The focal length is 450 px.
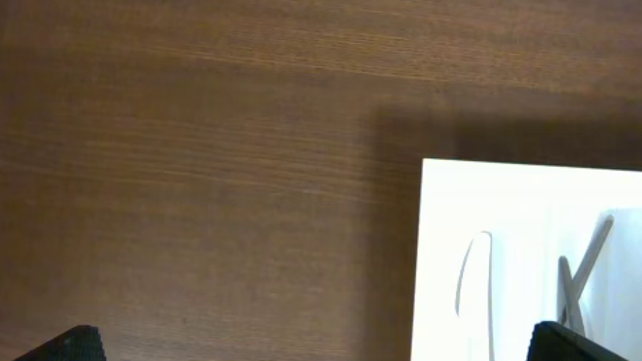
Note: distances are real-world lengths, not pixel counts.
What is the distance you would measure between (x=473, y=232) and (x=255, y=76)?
0.22 m

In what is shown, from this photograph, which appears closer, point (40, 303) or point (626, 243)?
point (626, 243)

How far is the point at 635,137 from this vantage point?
0.36 meters

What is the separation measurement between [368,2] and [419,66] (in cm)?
6.8

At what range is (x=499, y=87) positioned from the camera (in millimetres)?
364

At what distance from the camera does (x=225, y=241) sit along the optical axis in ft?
1.21

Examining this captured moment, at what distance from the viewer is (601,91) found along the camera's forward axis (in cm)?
36.0

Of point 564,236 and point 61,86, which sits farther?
point 61,86

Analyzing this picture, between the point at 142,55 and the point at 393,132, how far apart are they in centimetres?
21.9

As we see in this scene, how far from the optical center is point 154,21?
376 mm

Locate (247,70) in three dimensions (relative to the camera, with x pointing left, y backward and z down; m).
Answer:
(0.061, -0.372, -0.090)

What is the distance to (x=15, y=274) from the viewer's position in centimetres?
37.3

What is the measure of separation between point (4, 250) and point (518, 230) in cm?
42.6

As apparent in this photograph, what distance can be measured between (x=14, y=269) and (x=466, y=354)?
1.254ft

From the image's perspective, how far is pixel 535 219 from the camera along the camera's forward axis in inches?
13.94

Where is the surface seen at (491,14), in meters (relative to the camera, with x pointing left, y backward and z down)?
(-0.139, -0.366, -0.135)

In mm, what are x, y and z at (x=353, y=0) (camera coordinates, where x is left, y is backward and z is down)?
(-27, -371, -148)

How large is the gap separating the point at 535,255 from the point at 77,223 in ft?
1.23

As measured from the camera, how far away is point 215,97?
0.37 metres

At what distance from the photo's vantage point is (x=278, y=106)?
37.0cm
